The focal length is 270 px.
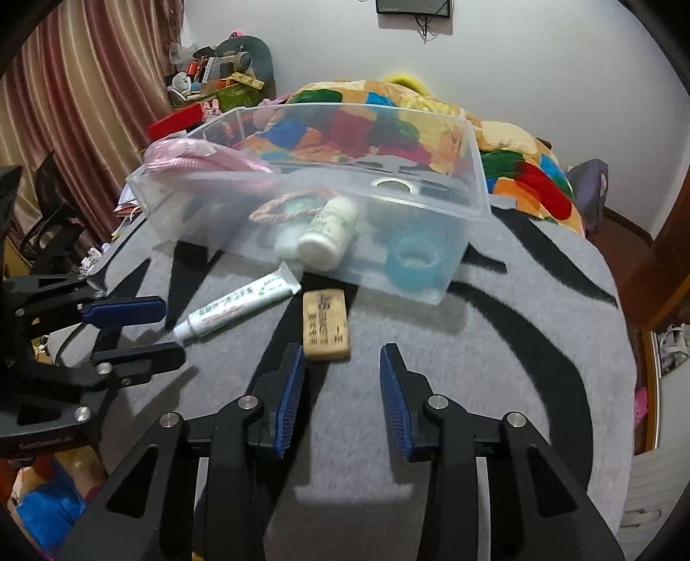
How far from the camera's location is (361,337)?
0.145 metres

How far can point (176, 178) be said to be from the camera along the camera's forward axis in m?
0.140

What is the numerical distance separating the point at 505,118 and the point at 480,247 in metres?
1.589

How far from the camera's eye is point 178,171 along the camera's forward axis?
0.137 meters

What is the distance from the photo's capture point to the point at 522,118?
1.042 meters

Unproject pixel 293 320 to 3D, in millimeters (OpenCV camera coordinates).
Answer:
(-26, 20, 155)

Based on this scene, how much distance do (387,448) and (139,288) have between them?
0.720 feet

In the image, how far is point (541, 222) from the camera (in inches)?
8.00

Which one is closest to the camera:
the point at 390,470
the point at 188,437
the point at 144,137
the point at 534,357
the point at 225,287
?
the point at 188,437

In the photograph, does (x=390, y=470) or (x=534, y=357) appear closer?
(x=390, y=470)

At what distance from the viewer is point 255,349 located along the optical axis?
0.144m

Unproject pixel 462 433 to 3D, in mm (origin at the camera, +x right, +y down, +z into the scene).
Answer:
(35, 41, 61)

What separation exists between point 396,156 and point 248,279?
0.180 metres

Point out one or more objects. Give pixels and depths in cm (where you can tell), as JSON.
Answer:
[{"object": "braided ring", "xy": [280, 207]}, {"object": "teal tape roll", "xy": [415, 261], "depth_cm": 13.5}, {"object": "tube", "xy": [238, 306], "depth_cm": 15.3}, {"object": "clear plastic bin", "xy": [473, 141]}, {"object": "white bottle", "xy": [328, 235], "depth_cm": 14.1}, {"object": "tan wooden block", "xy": [325, 325], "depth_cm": 14.0}]

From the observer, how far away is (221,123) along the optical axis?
9.11 inches

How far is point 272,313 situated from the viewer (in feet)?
0.521

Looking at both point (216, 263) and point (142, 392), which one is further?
point (216, 263)

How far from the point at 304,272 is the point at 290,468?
120 mm
